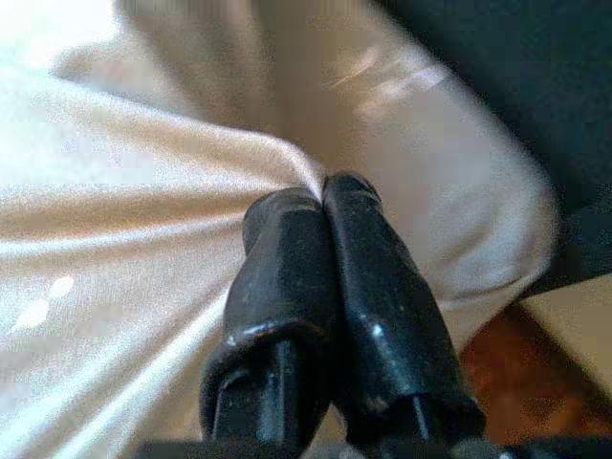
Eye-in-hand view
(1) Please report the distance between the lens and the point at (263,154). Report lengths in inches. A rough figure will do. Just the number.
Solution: 4
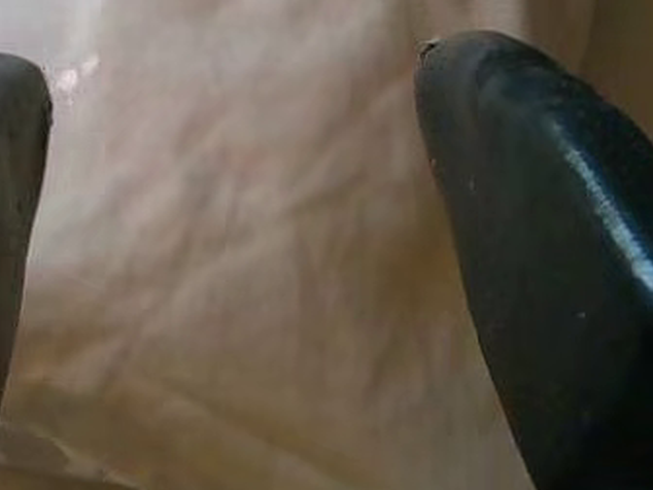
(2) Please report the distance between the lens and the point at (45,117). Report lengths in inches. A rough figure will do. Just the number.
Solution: 4
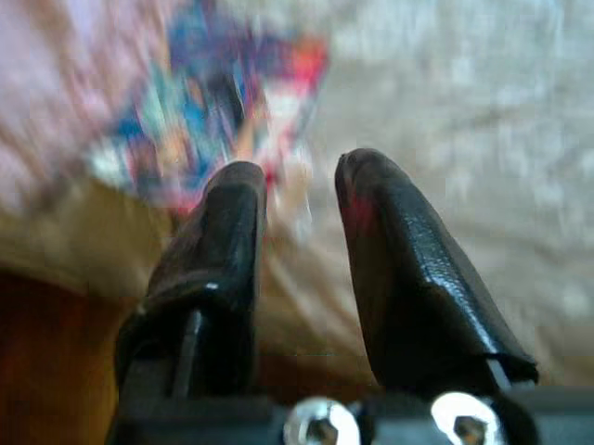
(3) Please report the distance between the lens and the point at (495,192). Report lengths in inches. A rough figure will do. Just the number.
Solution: 14
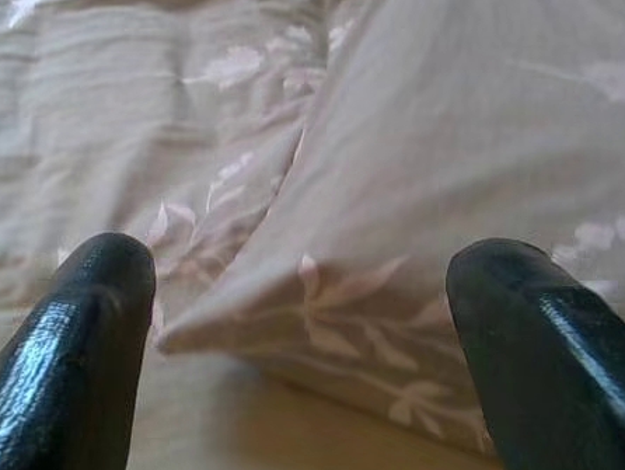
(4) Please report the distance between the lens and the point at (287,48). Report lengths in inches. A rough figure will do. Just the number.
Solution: 22
